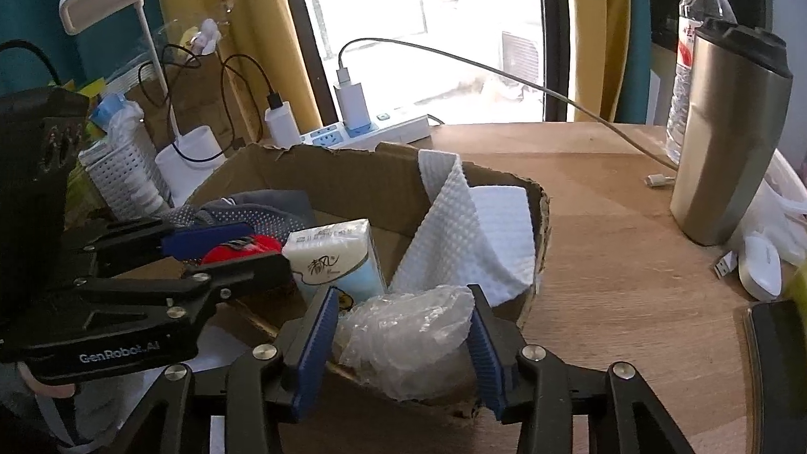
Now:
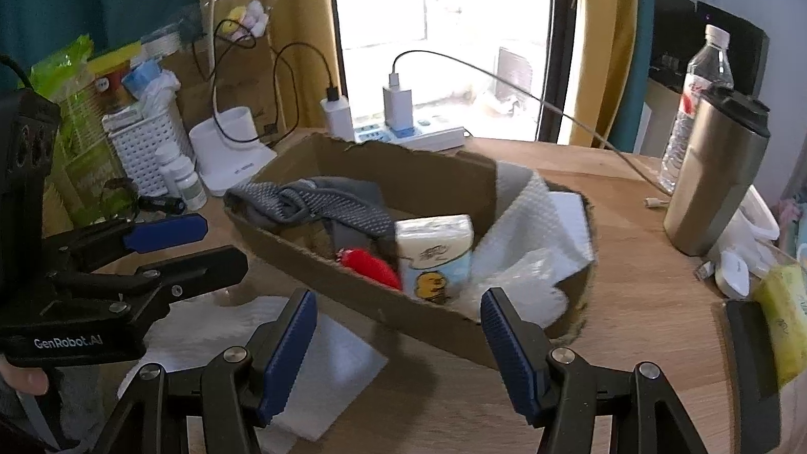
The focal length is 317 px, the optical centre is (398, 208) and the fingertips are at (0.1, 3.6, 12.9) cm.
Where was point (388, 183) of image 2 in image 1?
[316, 189]
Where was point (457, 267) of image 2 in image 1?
[358, 281]
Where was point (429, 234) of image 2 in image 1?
[316, 244]
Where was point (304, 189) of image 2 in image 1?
[218, 209]
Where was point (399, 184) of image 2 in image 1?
[327, 190]
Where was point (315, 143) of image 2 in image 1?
[251, 155]
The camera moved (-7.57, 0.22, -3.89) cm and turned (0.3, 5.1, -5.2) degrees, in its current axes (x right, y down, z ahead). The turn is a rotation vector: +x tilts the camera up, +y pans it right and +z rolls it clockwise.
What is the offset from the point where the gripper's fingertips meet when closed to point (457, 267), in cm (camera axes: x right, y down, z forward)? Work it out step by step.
Same point in image 1: (358, 281)
Lens distortion: small
Corrected for the turn = (358, 281) rotated by (-0.3, -5.1, 5.2) degrees = (322, 279)
Disparity in x = 322 - 457 = -135 px
Pixels from centre = 322 - 398 = -76 px
Depth = (focal length * move right - pixels from centre * move ahead) / disparity = (317 * (-7.57) - (-76) * (-3.89)) / (-135) = (-2399.69 - 295.64) / (-135) = -2695.33 / (-135) = 20.0 cm
Right of the camera = (x - centre x) * depth / focal length = (457 - 398) * 20.0 / 317 = 3.7 cm
Down from the camera = (y - centre y) * depth / focal length = (267 - 208) * 20.0 / 317 = 3.7 cm
From the fingertips = (right, down, depth) - fingertips = (3.7, 3.7, 20.0) - (0.1, 3.6, 12.9) = (3.6, 0.1, 7.1) cm
Between the fingers? no
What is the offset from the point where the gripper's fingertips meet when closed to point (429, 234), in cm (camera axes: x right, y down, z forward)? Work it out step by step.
Same point in image 1: (316, 244)
Lens distortion: small
Corrected for the turn = (316, 244) rotated by (-0.3, -5.1, 5.2) degrees = (282, 238)
Disparity in x = 282 - 429 = -147 px
Pixels from centre = 282 - 398 = -116 px
Depth = (focal length * move right - pixels from centre * move ahead) / disparity = (317 * (-7.57) - (-116) * (-3.89)) / (-147) = (-2399.69 - 451.24) / (-147) = -2850.93 / (-147) = 19.4 cm
Right of the camera = (x - centre x) * depth / focal length = (429 - 398) * 19.4 / 317 = 1.9 cm
Down from the camera = (y - centre y) * depth / focal length = (234 - 208) * 19.4 / 317 = 1.6 cm
From the fingertips = (right, down, depth) - fingertips = (1.9, 1.6, 19.4) - (0.1, 3.6, 12.9) = (1.8, -2.0, 6.5) cm
Between the fingers? no
